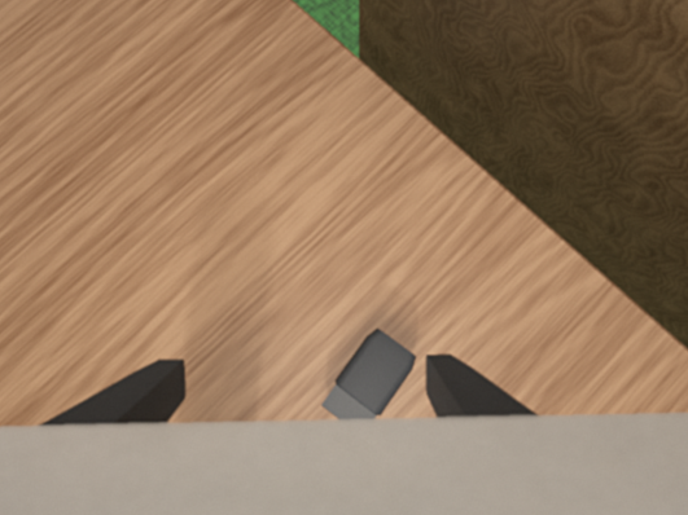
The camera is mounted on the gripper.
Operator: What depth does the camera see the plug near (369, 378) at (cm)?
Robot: 22.8 cm.
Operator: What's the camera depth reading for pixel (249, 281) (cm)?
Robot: 25.0 cm.
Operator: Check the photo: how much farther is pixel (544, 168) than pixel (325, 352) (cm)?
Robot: 55.3 cm.
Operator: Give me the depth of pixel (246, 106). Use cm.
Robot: 27.0 cm.
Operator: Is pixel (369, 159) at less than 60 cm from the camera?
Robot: Yes.
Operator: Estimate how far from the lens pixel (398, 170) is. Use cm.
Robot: 26.0 cm.
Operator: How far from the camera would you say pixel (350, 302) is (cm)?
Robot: 24.6 cm.
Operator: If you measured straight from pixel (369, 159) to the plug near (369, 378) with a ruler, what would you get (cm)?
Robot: 11.3 cm.
